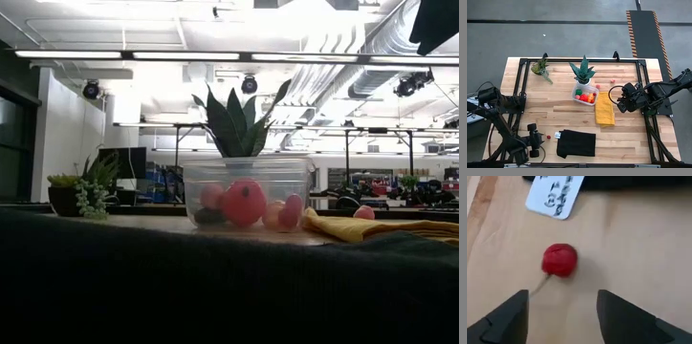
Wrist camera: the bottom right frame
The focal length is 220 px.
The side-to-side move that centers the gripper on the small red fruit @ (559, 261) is 0.3cm left.
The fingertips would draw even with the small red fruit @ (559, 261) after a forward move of 2.8cm.
